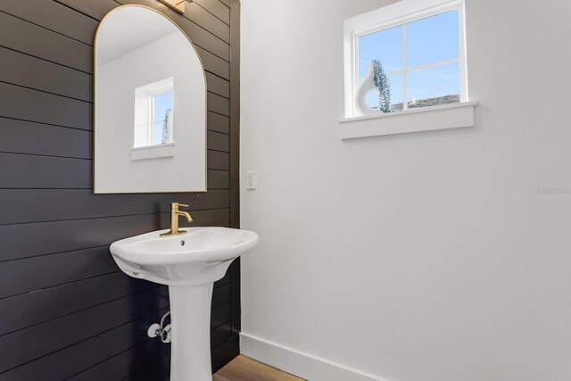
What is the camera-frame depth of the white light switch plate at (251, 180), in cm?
177.5
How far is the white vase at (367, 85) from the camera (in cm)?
145.9
